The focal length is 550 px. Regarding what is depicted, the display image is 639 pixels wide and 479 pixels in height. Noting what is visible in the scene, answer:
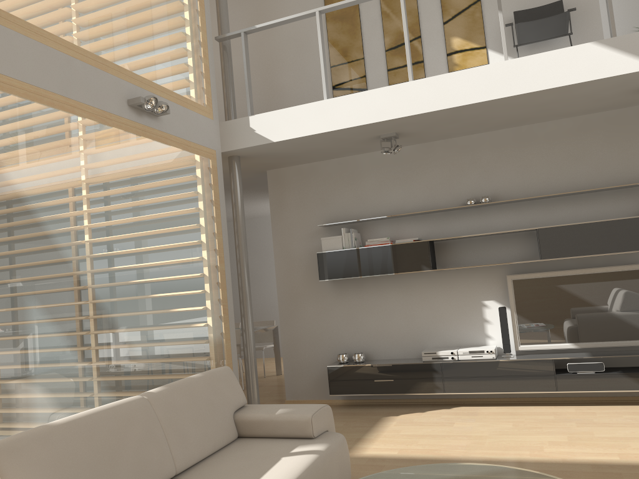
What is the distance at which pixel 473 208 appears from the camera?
222 inches

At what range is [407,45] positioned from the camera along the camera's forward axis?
192 inches

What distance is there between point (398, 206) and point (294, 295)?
61.1 inches

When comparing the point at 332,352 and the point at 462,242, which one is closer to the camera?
the point at 462,242

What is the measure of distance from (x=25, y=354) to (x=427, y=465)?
90.2 inches

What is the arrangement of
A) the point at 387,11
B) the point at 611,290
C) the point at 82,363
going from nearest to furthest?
the point at 82,363
the point at 611,290
the point at 387,11

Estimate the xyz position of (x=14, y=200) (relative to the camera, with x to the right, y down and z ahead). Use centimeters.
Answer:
(-176, -22, 319)

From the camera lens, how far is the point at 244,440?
3.35m

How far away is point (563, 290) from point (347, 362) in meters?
2.28

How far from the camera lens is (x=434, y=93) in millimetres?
4720

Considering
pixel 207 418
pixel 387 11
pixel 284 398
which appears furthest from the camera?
pixel 284 398

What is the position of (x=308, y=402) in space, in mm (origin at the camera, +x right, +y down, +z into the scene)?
(-122, 1823, 6181)

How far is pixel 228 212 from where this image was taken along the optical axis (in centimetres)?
964

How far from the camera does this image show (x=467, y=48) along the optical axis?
5.71m

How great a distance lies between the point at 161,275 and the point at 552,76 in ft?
11.4

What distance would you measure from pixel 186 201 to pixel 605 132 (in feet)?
12.9

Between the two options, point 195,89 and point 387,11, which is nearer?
point 195,89

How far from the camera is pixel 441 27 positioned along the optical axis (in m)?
5.83

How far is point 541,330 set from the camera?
5273mm

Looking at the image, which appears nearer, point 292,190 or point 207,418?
point 207,418

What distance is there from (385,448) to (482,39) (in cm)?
408

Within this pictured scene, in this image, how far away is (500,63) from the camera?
4.53 meters

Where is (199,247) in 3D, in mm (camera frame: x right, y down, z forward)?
(-1065, 69, 4908)
